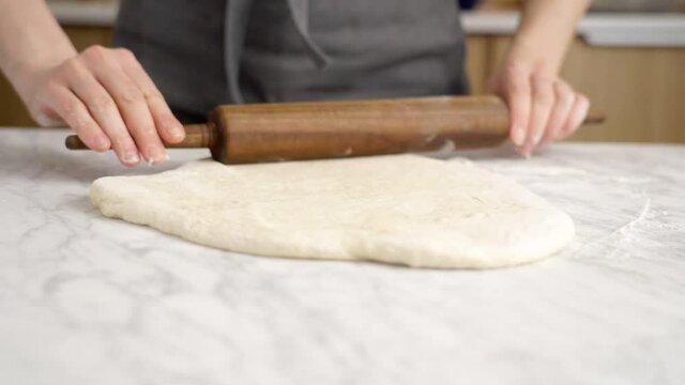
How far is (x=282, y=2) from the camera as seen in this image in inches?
44.6

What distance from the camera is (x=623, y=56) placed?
2.13 metres

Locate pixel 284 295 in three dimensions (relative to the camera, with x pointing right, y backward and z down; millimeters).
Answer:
(-38, -583, 67)

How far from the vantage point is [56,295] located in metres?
0.57

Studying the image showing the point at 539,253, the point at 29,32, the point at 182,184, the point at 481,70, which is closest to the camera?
the point at 539,253

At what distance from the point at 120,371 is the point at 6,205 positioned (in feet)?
1.19

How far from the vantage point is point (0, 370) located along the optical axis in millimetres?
470

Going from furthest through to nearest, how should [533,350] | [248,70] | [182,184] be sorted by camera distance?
1. [248,70]
2. [182,184]
3. [533,350]

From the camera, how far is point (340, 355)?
19.5 inches

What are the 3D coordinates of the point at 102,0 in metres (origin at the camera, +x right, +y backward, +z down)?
(-0.59, -2.23, -0.48)

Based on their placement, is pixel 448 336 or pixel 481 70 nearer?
pixel 448 336

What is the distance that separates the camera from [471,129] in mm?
1018

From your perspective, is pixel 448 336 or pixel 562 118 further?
pixel 562 118

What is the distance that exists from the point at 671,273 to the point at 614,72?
1.57 m

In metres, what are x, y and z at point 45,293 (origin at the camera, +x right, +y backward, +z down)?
(-0.19, -0.57, 0.06)

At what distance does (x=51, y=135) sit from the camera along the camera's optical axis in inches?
44.2

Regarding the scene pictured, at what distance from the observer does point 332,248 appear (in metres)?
0.65

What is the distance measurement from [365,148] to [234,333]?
454 mm

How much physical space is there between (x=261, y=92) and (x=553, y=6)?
1.45 ft

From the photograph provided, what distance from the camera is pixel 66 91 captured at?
0.89 meters

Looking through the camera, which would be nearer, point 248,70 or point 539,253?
point 539,253

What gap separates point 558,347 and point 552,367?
0.03 m

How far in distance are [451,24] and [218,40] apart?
13.9 inches
